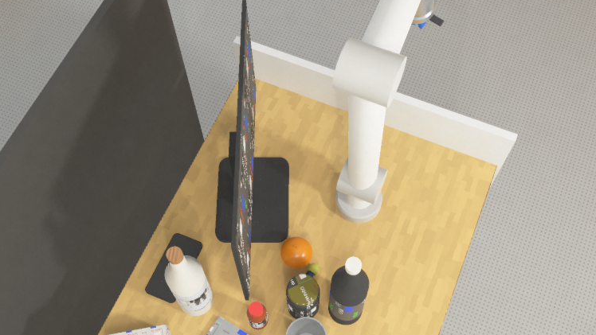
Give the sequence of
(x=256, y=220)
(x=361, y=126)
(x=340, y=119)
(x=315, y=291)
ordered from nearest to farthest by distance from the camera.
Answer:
(x=361, y=126)
(x=315, y=291)
(x=256, y=220)
(x=340, y=119)

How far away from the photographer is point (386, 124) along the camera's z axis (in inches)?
70.49

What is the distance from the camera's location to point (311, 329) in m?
1.540

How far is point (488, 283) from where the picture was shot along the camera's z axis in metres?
2.572

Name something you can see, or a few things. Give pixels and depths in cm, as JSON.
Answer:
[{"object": "bottle", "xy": [348, 292], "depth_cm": 138.7}]

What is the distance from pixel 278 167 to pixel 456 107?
1377mm

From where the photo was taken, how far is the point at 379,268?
1.628m

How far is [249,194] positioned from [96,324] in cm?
80.6

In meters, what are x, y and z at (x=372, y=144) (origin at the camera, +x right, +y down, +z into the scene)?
(0.135, -0.042, 1.304)

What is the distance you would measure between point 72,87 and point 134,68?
25.4 cm

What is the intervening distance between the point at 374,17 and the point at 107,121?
2.597ft

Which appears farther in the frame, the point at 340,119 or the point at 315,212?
the point at 340,119

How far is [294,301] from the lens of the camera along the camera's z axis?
4.815 ft

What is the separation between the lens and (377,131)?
1.258m

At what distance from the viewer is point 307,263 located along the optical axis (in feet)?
5.257

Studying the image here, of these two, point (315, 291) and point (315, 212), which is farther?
point (315, 212)

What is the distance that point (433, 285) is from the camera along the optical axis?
1.609 metres

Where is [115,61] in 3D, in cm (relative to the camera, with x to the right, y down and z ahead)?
(-40.9, -23.7, 161.4)
